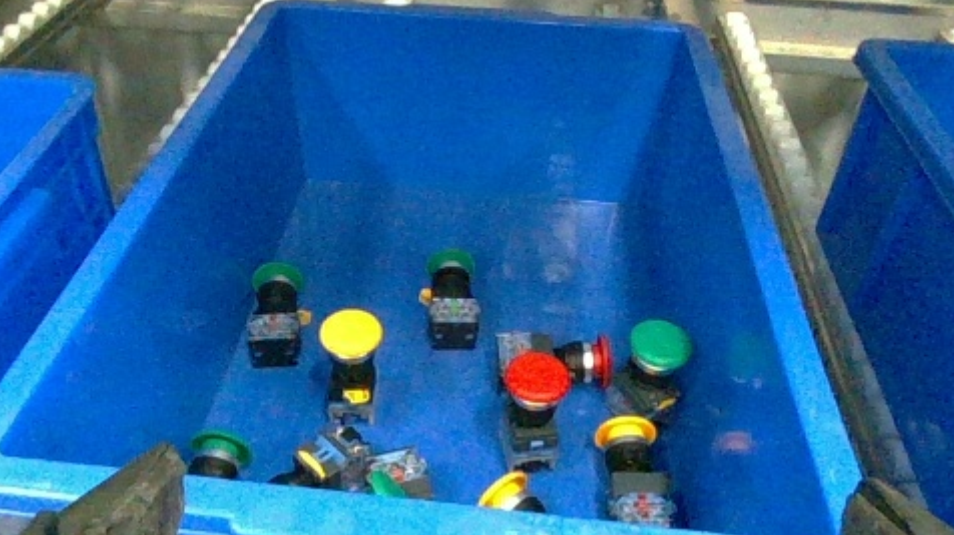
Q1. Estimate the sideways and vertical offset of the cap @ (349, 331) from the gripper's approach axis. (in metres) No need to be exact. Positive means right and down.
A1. (-0.07, 0.21)

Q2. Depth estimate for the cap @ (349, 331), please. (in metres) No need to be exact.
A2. 0.53

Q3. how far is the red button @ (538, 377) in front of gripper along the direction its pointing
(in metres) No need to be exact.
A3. 0.33

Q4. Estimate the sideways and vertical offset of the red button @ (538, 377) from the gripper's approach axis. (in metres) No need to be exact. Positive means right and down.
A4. (0.05, 0.22)

